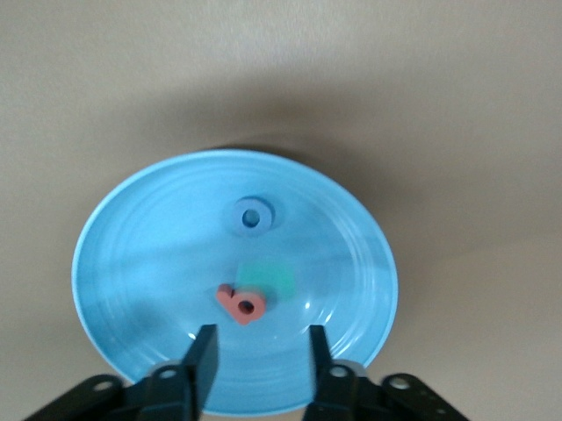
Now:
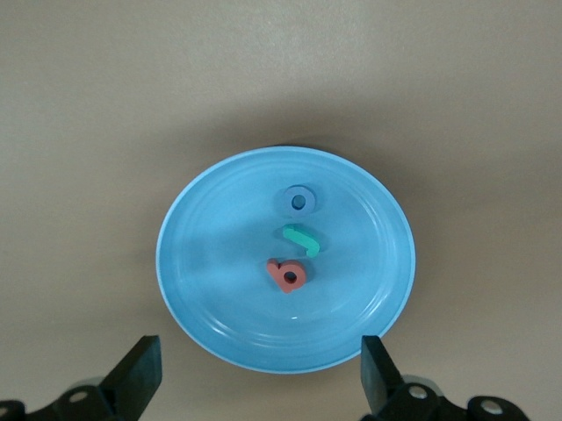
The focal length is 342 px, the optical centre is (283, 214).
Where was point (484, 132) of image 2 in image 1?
[484, 131]
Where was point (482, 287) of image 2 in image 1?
[476, 314]
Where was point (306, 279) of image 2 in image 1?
[266, 308]
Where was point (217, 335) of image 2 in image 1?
hidden
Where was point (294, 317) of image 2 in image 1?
[252, 352]
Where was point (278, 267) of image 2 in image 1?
[231, 295]
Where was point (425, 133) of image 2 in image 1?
[411, 131]
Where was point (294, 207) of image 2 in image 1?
[246, 224]
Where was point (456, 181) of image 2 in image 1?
[448, 191]
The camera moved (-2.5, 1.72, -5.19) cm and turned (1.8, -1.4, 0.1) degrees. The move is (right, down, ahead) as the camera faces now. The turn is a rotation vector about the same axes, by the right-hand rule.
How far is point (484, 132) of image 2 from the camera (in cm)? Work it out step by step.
Same point in image 1: (484, 131)
Lens distortion: small
Corrected for the turn = (484, 131) rotated by (-1.8, 1.4, -0.1) degrees = (494, 141)
Disparity in x = 494 - 484 = 10 px
Pixels from centre = 494 - 283 = 211 px
Depth = (focal length * move right - pixels from centre * move ahead) / disparity = (342 * (-2.5) - 211 * (-5.19)) / 10 = (-855 - (-1095.09)) / 10 = 240.09 / 10 = 24.0 cm
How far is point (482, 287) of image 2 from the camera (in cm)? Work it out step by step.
Same point in image 1: (476, 314)
Lens distortion: small
Corrected for the turn = (476, 314) rotated by (-1.8, 1.4, -0.1) degrees = (489, 327)
Disparity in y = 327 - 287 = 40 px
Pixels from centre = 327 - 214 = 113 px
Depth = (focal length * move down - pixels from centre * move ahead) / disparity = (342 * 1.72 - 113 * (-5.19)) / 40 = (588.24 - (-586.47)) / 40 = 1174.71 / 40 = 29.4 cm
